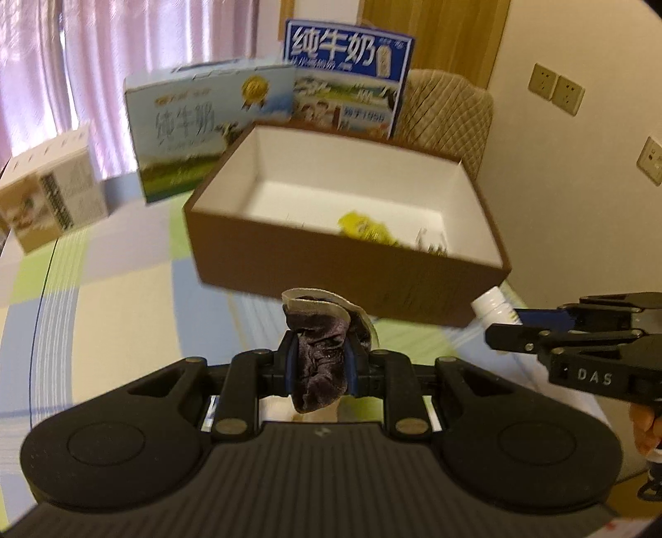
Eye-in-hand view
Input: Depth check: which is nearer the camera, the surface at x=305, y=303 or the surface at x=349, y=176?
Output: surface at x=305, y=303
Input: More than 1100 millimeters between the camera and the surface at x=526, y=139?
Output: no
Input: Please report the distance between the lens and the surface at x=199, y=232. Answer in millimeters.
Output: 295
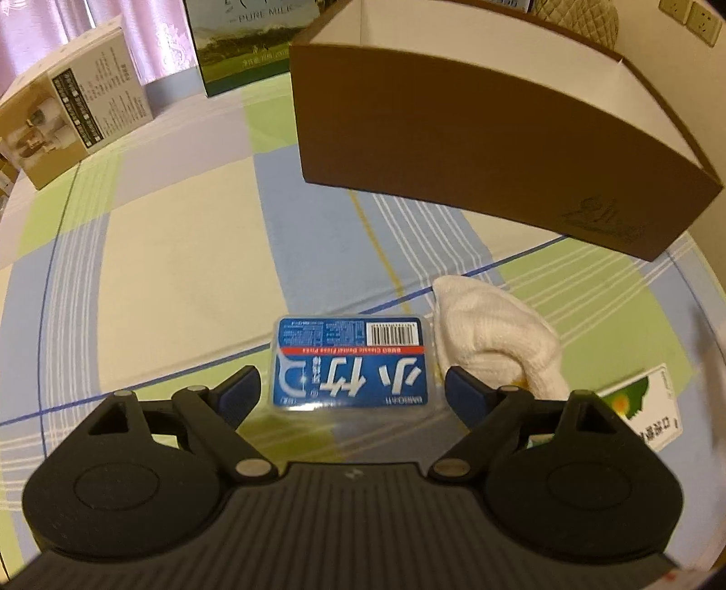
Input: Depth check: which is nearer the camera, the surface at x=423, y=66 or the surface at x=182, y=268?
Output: surface at x=423, y=66
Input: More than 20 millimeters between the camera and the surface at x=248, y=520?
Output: yes
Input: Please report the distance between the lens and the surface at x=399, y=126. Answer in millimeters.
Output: 196
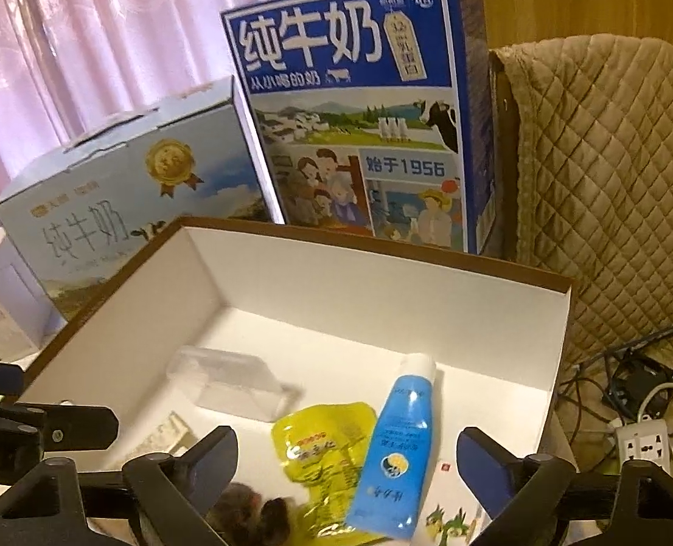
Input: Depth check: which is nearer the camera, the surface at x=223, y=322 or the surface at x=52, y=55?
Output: surface at x=223, y=322
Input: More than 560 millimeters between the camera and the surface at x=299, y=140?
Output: no
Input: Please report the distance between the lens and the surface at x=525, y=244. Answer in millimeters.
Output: 522
